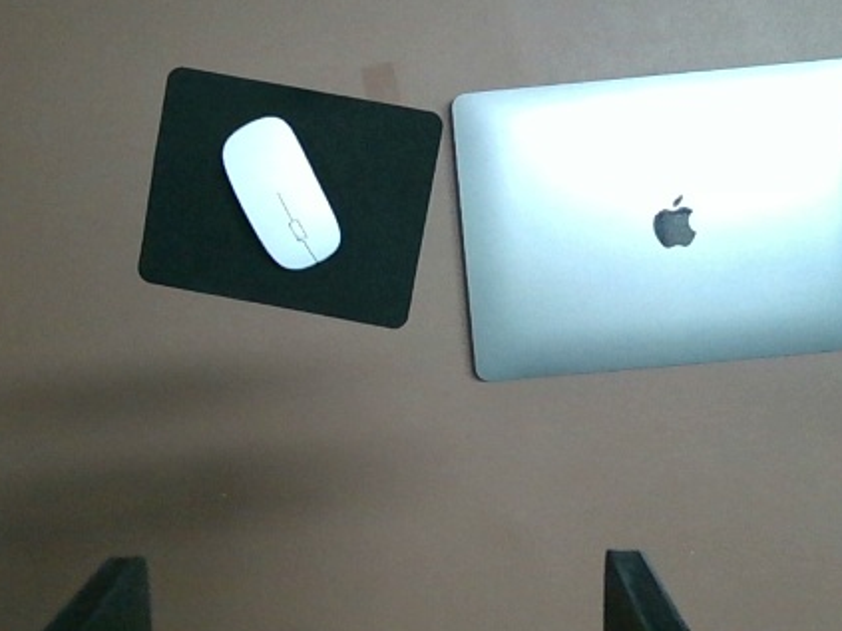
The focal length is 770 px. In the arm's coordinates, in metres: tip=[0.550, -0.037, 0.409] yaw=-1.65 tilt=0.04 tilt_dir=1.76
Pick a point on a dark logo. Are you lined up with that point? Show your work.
Dark logo: at (673, 231)
Going straight down, the gripper lands at: (439, 307)
Error right in the image ≈ 0.171 m
Error up in the image ≈ 0.054 m
Image right, in the arm's axes = (cos(yaw), sin(yaw)) = (cos(-1.65), sin(-1.65)) = (-0.079, -0.997)
Image up, in the arm's axes = (-sin(yaw), cos(yaw)) = (0.997, -0.079)
Move = error right * image right + error up * image up = 0.171 * (-0.079, -0.997) + 0.054 * (0.997, -0.079) = (0.040, -0.175) m
Goal = tip + move = (0.550, -0.037) + (0.040, -0.175) = (0.590, -0.212) m
Distance to move = sqrt(0.040^2 + (-0.175)^2) = 0.180 m
Lined up (within 0.02 m)? 0.180 >= 0.02, so no
